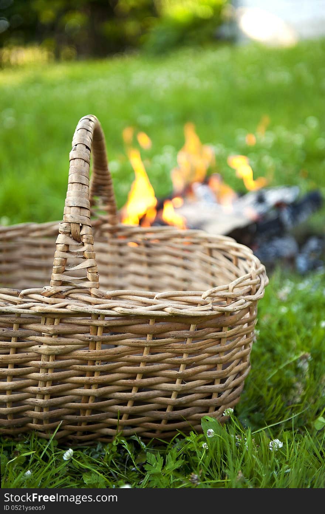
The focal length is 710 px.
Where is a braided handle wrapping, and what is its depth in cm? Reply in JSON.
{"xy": [81, 206], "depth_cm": 82.8}
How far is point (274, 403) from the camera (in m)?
0.952
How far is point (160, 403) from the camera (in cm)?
84.0
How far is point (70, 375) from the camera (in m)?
0.818
